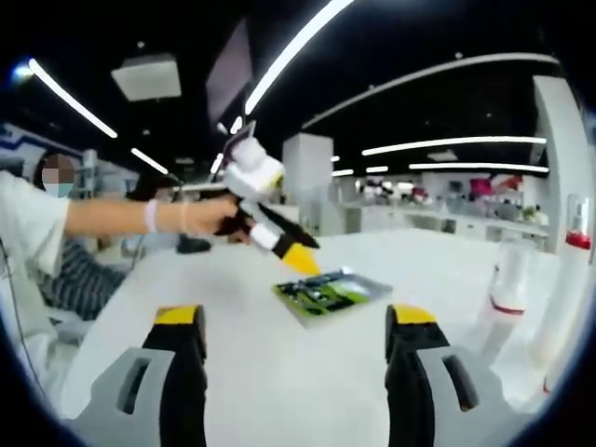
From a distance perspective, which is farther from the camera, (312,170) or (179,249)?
(312,170)

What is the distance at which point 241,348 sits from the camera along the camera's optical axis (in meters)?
0.16

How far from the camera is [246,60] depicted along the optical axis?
1.639 ft

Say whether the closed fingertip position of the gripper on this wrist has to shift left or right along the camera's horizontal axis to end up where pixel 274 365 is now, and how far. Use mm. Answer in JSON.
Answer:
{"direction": "left", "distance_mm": 30}

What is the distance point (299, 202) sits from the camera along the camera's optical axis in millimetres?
4735

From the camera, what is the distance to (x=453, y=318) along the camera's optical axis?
0.557 feet

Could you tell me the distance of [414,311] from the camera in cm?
8.2

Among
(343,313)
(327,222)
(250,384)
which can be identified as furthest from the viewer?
(327,222)

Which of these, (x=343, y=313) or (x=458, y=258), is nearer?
(x=343, y=313)

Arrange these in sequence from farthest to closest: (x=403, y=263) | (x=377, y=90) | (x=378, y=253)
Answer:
(x=377, y=90) → (x=378, y=253) → (x=403, y=263)

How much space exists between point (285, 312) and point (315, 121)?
4.48 meters

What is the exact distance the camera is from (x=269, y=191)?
9.64 inches

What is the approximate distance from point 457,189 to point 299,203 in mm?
4369

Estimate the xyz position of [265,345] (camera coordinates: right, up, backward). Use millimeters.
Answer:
(-30, -120, -164)

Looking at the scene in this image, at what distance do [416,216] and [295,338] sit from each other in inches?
106.04

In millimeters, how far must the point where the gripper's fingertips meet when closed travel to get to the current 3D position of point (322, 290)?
168

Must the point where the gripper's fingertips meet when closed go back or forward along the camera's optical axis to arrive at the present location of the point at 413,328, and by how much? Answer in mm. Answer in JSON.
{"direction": "back", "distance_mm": 58}

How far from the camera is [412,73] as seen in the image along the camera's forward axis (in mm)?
1780

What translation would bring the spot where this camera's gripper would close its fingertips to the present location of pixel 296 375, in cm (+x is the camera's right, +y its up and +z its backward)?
(-1.1, -6.9, 0.2)

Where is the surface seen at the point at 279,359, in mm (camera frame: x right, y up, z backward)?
(-15, -122, -145)

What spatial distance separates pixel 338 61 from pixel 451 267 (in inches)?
118.99

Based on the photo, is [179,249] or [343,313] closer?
[343,313]

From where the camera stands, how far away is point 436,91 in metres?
2.06

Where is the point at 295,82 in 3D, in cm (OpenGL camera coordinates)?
(-1.5, 238.5, -276.0)

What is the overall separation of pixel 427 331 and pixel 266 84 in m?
3.10

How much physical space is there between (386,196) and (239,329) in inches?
220.31

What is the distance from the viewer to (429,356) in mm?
50
